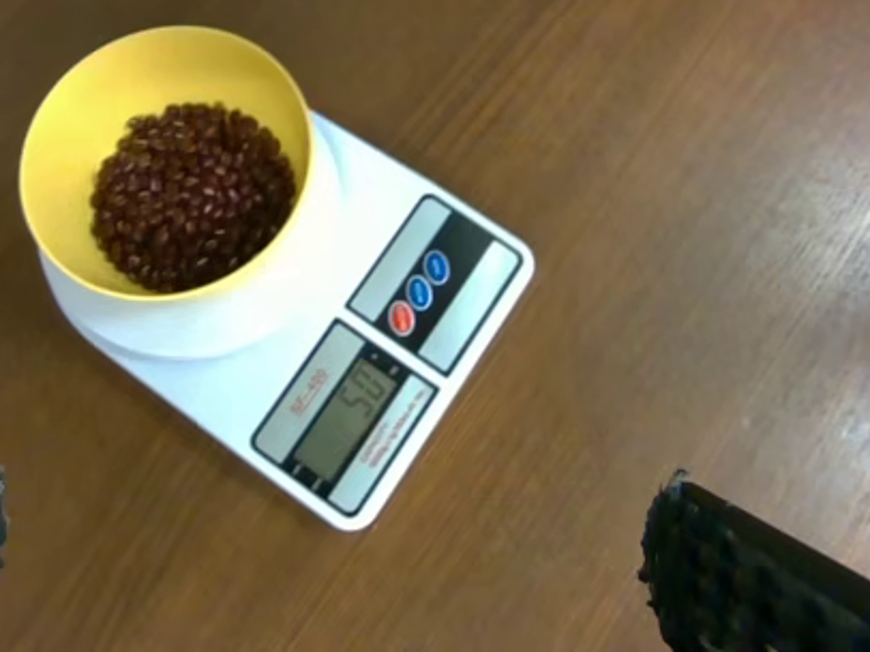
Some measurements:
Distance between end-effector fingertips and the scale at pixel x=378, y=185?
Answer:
249mm
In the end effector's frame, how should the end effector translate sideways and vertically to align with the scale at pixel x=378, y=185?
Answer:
21mm to the right; 39mm down
